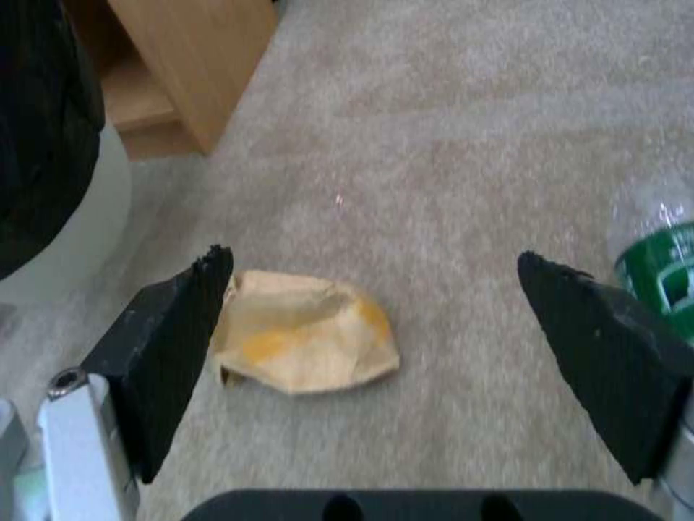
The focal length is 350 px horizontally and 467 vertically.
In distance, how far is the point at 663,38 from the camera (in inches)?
14.34

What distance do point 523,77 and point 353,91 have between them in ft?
0.757

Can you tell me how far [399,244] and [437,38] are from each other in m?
0.285

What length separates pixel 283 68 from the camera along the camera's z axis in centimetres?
64.0

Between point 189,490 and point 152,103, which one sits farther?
point 152,103

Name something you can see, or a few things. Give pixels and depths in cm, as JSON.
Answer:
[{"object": "green label", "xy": [655, 249], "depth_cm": 21.2}]

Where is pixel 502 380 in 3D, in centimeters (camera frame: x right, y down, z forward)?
(11.7, 6.8, 26.6)

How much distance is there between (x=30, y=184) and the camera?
0.765ft

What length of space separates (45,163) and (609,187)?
44.2cm

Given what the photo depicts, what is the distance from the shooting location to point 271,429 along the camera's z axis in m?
0.312

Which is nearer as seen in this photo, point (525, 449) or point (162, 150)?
point (525, 449)

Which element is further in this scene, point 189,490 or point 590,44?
point 590,44

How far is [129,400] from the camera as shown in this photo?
2.83 inches

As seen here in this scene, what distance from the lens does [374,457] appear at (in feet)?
0.891

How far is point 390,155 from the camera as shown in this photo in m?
0.431

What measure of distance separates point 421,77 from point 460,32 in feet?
0.262

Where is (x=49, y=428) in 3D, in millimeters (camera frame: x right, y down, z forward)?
(-53, 22, 62)

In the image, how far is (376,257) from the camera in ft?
1.195
